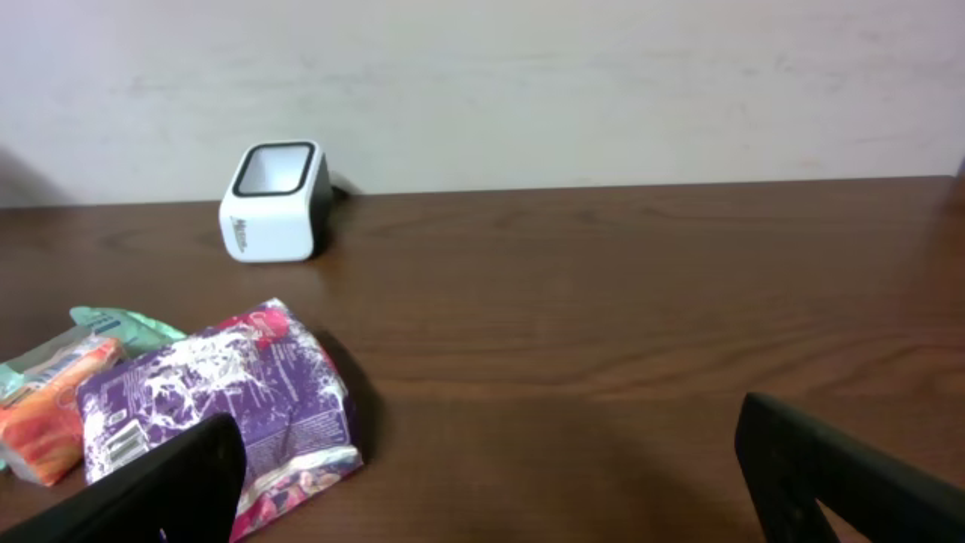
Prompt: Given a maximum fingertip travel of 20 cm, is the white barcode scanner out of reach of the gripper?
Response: Yes

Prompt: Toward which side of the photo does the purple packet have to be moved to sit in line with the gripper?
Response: Right

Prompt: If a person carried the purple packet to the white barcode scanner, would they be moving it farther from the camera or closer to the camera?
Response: Farther

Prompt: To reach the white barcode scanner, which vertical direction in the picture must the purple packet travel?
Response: Up

